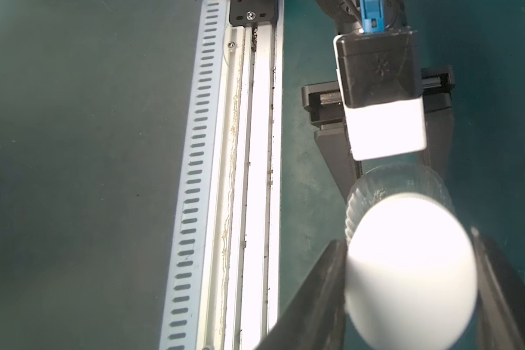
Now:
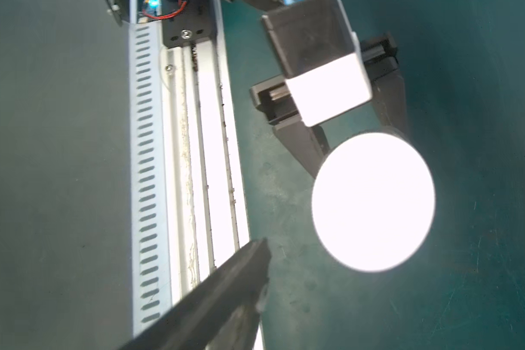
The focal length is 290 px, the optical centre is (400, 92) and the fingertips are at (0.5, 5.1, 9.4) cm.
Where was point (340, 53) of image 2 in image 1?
[406, 95]
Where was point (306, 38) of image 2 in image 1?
[377, 72]
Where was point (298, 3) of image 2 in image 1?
[377, 34]
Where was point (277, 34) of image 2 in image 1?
[350, 62]
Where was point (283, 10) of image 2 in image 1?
[361, 39]
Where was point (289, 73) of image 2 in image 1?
[351, 103]
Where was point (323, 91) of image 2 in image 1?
[379, 130]
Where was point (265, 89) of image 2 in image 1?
[317, 92]
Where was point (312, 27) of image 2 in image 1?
[385, 62]
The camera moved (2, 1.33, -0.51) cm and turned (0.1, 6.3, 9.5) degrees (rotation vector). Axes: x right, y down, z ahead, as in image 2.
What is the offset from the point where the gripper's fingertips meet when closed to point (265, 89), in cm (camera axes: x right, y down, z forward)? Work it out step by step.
Same point in image 1: (317, 92)
Lens distortion: small
Without the rotation = (317, 92) rotated by (-0.1, -6.3, -9.5) degrees = (283, 109)
Shift in y = 109 - 89 = 20 px
Pixels from centre = 109 - 92 = 17 px
Depth = (focal length · move down - pixels from centre · move ahead) / shift = (290 · 1.33 - 17 · (-0.51)) / 20 = (385.7 - (-8.67)) / 20 = 394.37 / 20 = 19.7 cm
Right of the camera = (x - centre x) · depth / focal length = (265 - 400) · 19.7 / 290 = -9.2 cm
Down from the camera = (y - centre y) · depth / focal length = (89 - 92) · 19.7 / 290 = -0.2 cm
Offset = (right, down, depth) - fingertips = (-9.2, -0.2, 19.7) - (0.5, 5.1, 9.4) = (-9.7, -5.3, 10.3) cm
Would closing now pinch that exact spot? no
